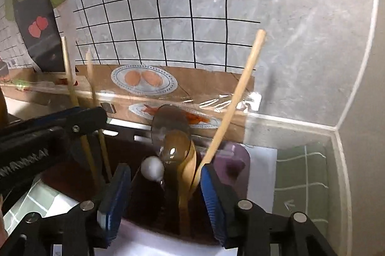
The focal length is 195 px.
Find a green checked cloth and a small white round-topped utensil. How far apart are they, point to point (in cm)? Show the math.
Green checked cloth: at (301, 178), depth ~ 20.7 cm
Small white round-topped utensil: at (152, 168), depth ~ 16.7 cm
Gap across the image ~ 20.0 cm
Depth gap = 20.7 - 16.7 = 4.0 cm
Total distance = sqrt(gap across the image**2 + depth gap**2) = sqrt(20.0**2 + 4.0**2) = 20.4 cm
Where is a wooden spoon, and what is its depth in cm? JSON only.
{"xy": [186, 168], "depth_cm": 15.8}
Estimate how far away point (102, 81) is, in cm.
33.6
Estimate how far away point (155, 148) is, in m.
0.180
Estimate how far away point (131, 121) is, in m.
0.355
